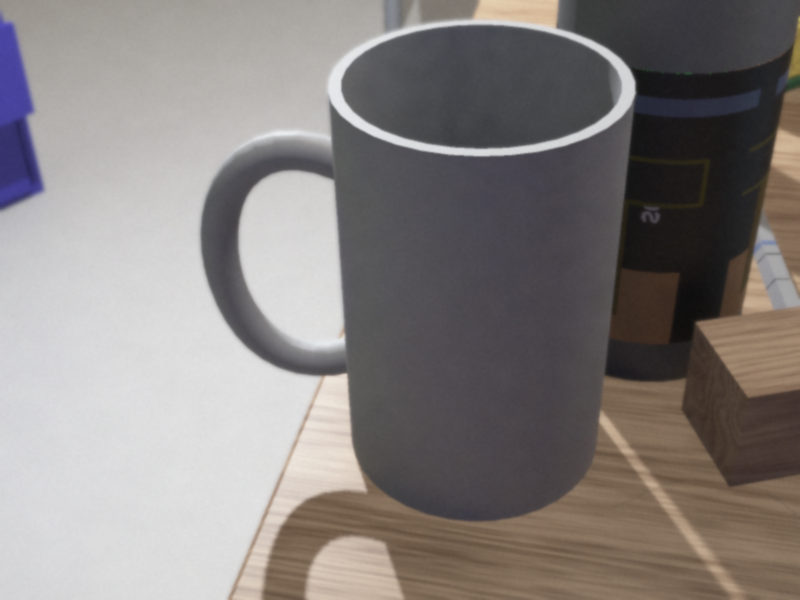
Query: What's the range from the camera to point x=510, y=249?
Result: 25.0 cm
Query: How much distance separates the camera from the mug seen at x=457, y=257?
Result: 25.2 cm
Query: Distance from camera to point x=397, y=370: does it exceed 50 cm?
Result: Nope
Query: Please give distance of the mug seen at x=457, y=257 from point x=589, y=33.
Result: 8.1 cm
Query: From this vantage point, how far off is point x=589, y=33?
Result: 29.3 cm
